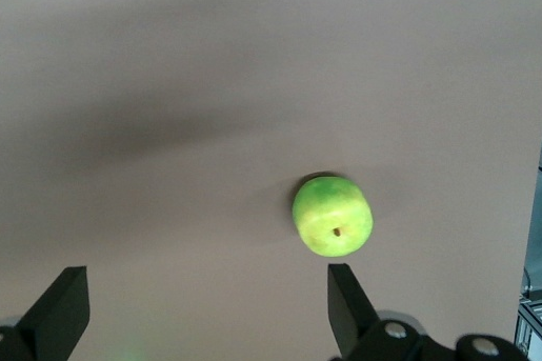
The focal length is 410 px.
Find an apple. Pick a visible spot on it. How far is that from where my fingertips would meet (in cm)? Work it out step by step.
Where the fingertips would meet: at (208, 272), depth: about 16.4 cm
Apple: at (333, 216), depth: about 40.9 cm
Ahead = object depth - fingertip depth = 40.9 - 16.4 = 24.5 cm
Right of the fingertips: about 10.9 cm
Down from the fingertips: about 3.3 cm
Straight-line distance = sqrt(ahead^2 + right^2 + down^2) = sqrt(24.5^2 + 10.9^2 + 3.3^2) = 27.0 cm
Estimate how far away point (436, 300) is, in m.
0.55
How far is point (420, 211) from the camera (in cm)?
49.1
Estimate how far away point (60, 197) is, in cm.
44.3
